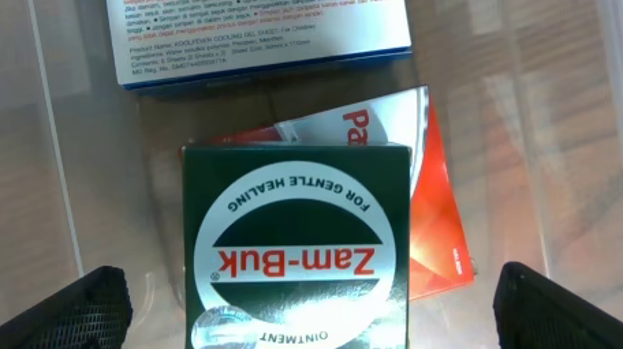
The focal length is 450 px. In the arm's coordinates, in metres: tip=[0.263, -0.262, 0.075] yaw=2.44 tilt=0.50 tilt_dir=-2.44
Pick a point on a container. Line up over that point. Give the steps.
Container: pixel (53, 146)
Spot straight below the gripper: (288, 258)
Offset right in the image ≈ -0.090 m
Offset up in the image ≈ 0.030 m
Image right, in the arm's axes = (cos(yaw), sin(yaw)) = (cos(2.44), sin(2.44)) = (-0.764, 0.645)
Image up, in the arm's axes = (-sin(yaw), cos(yaw)) = (-0.645, -0.764)
Move = offset right × image right + offset up × image up = -0.090 × (-0.764, 0.645) + 0.030 × (-0.645, -0.764) = (0.049, -0.081) m
New position = tip + move = (0.263, -0.262) + (0.049, -0.081) = (0.312, -0.343) m
Length of the move = √(0.049² + (-0.081)²) = 0.095 m
Lined up before the move (within 0.02 m)? 0.095 ≥ 0.02, so no
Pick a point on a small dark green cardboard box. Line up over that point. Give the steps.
Small dark green cardboard box: pixel (295, 213)
Spot straight below the gripper: (288, 258)
Offset right in the image ≈ 0.001 m
Offset up in the image ≈ 0.013 m
Image right, in the arm's axes = (cos(yaw), sin(yaw)) = (cos(2.44), sin(2.44)) = (-0.764, 0.645)
Image up, in the arm's axes = (-sin(yaw), cos(yaw)) = (-0.645, -0.764)
Move = offset right × image right + offset up × image up = 0.001 × (-0.764, 0.645) + 0.013 × (-0.645, -0.764) = (-0.009, -0.009) m
New position = tip + move = (0.263, -0.262) + (-0.009, -0.009) = (0.254, -0.271) m
Length of the move = √((-0.009)² + (-0.009)²) = 0.013 m
Lined up before the move (within 0.02 m)? 0.013 < 0.02, so yes
